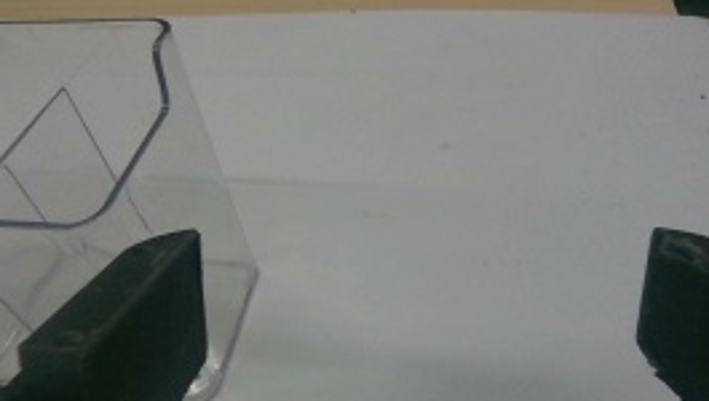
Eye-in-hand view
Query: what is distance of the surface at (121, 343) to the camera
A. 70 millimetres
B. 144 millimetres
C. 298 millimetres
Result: A
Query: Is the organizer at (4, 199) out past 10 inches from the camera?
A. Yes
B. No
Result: B
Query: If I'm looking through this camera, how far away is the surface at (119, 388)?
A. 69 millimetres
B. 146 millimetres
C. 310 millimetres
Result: A
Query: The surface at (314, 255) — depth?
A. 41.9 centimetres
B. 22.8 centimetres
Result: B
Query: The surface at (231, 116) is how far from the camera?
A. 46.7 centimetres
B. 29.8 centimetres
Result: B
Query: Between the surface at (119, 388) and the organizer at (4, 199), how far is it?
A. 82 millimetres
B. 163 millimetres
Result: B
